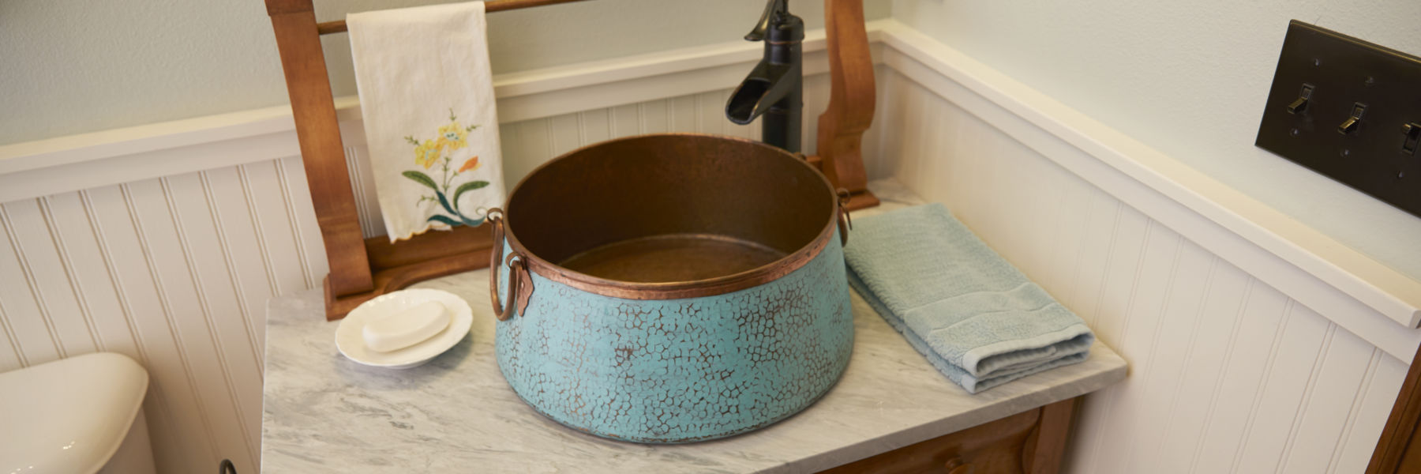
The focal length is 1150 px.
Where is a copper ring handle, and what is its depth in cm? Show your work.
Pixel: (515, 273)
Edge pixels: (495, 208), (511, 316)
Span in pixels = sqrt((511 - 495)^2 + (316 - 208)^2) = 109 px
True span: about 10.3 cm
Distance from the camera = focal length * true span / span in pixels = 1150 * 10.3 / 109 = 108.7 cm
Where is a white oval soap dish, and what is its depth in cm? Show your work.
Pixel: (404, 328)
Edge pixels: (335, 342), (472, 314)
Span in pixels = sqrt((472 - 335)^2 + (342 - 314)^2) = 140 px
True span: about 14.7 cm
Distance from the camera = focal length * true span / span in pixels = 1150 * 14.7 / 140 = 120.8 cm
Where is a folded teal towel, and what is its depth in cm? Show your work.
Pixel: (961, 298)
Edge pixels: (852, 232), (1072, 363)
Span in pixels = sqrt((1072 - 852)^2 + (363 - 232)^2) = 256 px
True span: about 27.5 cm
Distance from the camera = focal length * true span / span in pixels = 1150 * 27.5 / 256 = 123.5 cm
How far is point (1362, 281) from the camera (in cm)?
92.1
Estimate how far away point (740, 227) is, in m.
1.388
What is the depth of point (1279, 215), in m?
1.014
